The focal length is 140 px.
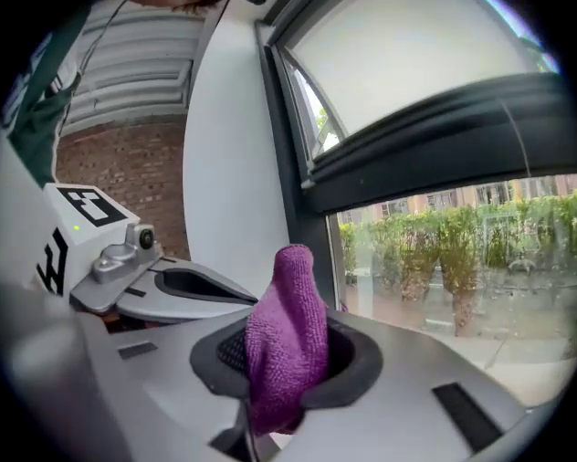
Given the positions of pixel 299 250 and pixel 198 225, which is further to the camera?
pixel 198 225

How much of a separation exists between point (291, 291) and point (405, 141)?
25.6 centimetres

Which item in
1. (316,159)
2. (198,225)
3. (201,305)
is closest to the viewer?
(201,305)

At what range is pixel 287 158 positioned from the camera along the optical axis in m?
0.335

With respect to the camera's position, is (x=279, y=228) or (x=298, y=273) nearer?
(x=298, y=273)

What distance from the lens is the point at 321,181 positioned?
0.977 feet

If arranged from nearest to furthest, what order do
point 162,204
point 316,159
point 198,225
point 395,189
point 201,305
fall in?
1. point 201,305
2. point 395,189
3. point 198,225
4. point 316,159
5. point 162,204

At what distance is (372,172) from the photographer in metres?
0.212

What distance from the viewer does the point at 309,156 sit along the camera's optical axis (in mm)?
324

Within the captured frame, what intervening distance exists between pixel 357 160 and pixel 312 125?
233mm

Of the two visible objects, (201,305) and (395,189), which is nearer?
(201,305)

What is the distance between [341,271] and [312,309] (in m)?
0.372

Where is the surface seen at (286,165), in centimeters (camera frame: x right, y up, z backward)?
(-0.6, 16.8, -33.6)

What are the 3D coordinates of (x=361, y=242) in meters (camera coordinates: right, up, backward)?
(0.192, -0.029, -0.333)

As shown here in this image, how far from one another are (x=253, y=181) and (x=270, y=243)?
5.94 inches

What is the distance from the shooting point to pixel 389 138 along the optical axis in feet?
0.544

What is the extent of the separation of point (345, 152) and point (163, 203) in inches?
50.87

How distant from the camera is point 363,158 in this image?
0.208m

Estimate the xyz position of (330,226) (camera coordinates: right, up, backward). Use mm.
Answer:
(124, 13, -402)

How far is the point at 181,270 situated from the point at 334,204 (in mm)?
290

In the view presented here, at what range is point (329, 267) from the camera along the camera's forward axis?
399 millimetres

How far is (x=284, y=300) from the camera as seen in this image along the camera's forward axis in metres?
0.083

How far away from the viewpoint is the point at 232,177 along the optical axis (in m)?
0.274
